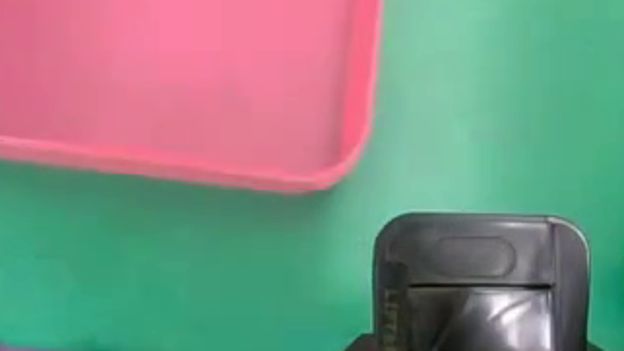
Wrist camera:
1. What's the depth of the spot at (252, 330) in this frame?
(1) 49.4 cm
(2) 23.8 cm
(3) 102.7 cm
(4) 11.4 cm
(2) 23.8 cm
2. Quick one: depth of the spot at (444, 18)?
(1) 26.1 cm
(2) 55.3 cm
(1) 26.1 cm
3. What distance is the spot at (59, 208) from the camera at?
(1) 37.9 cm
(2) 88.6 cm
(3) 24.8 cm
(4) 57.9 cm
(3) 24.8 cm
